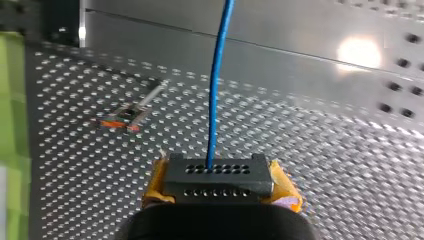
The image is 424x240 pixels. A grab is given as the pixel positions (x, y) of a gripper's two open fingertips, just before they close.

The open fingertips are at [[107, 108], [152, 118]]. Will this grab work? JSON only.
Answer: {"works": true}

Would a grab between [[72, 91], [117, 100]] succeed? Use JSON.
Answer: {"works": false, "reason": "finger_hits_object"}

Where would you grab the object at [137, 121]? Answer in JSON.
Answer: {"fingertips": [[94, 103], [164, 125]]}

